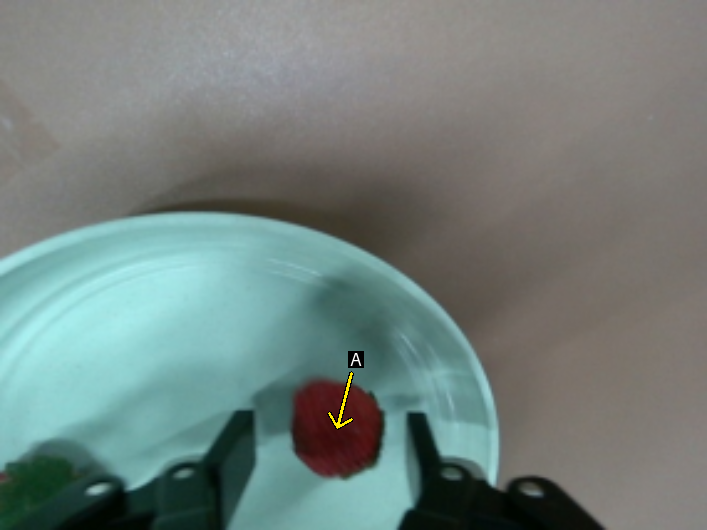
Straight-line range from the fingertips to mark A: 31 mm.
